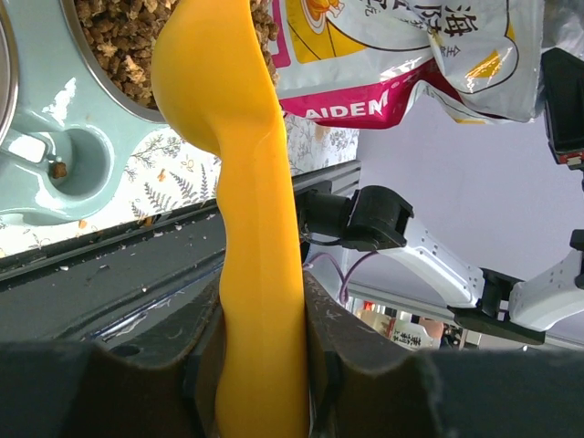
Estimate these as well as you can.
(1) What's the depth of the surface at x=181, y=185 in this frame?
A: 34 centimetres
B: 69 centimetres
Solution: A
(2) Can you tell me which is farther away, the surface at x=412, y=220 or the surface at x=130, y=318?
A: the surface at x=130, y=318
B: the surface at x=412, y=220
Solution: B
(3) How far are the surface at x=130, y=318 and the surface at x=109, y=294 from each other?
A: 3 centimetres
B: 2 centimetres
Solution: A
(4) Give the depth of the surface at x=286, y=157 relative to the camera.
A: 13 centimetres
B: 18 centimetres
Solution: A
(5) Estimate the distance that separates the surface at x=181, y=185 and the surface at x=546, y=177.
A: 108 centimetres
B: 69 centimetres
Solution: B
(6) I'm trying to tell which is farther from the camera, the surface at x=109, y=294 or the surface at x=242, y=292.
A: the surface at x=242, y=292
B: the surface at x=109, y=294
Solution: B
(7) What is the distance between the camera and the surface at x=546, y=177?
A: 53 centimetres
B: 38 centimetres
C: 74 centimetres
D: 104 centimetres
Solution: C
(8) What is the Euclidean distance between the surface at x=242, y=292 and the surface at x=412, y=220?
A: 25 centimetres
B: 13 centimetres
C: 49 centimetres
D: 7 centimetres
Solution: C
